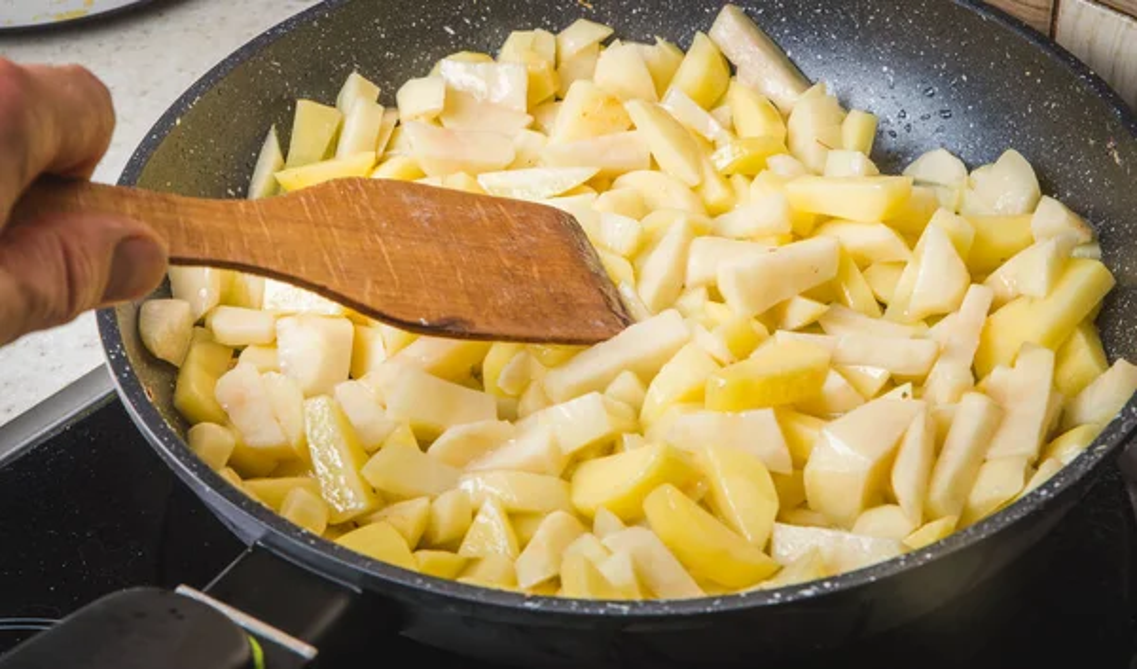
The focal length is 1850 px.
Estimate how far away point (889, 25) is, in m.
0.569
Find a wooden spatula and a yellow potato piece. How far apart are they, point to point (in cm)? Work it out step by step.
Wooden spatula: at (387, 253), depth ≈ 47.5 cm
Yellow potato piece: at (1043, 315), depth ≈ 49.4 cm
Difference in the image plane ≈ 17.4 cm
Depth difference = 49.4 - 47.5 = 1.9 cm
Distance = √(difference in the image plane² + depth difference²) = √(17.4² + 1.9²) = 17.5 cm
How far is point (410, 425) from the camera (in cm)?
48.7
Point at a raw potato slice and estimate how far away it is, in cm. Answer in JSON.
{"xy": [620, 357], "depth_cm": 49.7}
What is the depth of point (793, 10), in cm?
58.8
